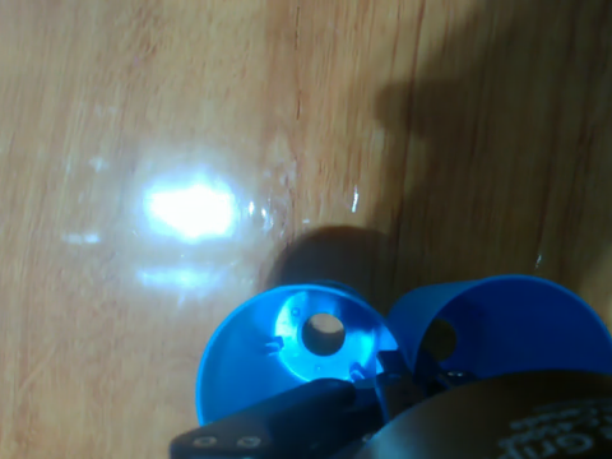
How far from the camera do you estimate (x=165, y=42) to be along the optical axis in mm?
304

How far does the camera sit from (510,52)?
1.029 feet

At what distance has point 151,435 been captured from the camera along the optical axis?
1.067ft

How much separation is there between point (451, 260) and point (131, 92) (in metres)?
0.197

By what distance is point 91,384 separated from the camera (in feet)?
1.052

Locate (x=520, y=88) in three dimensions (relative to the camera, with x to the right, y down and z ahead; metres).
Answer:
(0.117, -0.077, 0.316)

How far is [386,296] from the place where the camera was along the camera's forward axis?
32.4cm

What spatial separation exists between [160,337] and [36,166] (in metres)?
0.113

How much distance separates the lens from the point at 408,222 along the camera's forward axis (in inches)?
12.62

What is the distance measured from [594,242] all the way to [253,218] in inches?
7.61

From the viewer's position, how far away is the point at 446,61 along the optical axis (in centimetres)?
31.2

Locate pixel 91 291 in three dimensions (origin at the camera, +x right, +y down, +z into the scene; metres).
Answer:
(-0.117, 0.034, 0.315)

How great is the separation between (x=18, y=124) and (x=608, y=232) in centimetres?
32.8

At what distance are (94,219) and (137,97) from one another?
0.227ft

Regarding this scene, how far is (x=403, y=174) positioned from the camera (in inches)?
12.50

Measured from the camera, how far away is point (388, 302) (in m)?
0.324

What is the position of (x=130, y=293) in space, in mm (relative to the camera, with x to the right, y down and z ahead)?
(-96, 35, 317)

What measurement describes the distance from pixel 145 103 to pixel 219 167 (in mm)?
51
